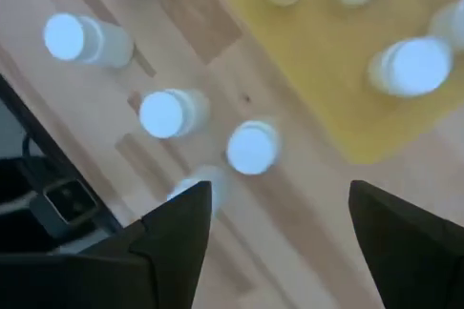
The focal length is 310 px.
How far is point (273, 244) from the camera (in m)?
0.316
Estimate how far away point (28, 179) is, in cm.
30.1
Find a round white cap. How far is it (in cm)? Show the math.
Position in the image: (160, 112)
Edge pixels: (139, 114), (184, 114)
Size in pixels = 184 - 139 = 45 px
True size ~ 3.6 cm
Depth = focal length * true size / size in pixels = 310 * 3.6 / 45 = 24.8 cm
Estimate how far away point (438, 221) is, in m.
0.074
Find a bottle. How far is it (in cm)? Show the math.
Position in the image: (84, 40)
Edge pixels: (44, 33), (133, 46)
Size in pixels = sqrt((133 - 44)**2 + (46 - 33)**2) = 90 px
True size ~ 7.5 cm
Depth = focal length * true size / size in pixels = 310 * 7.5 / 90 = 25.8 cm
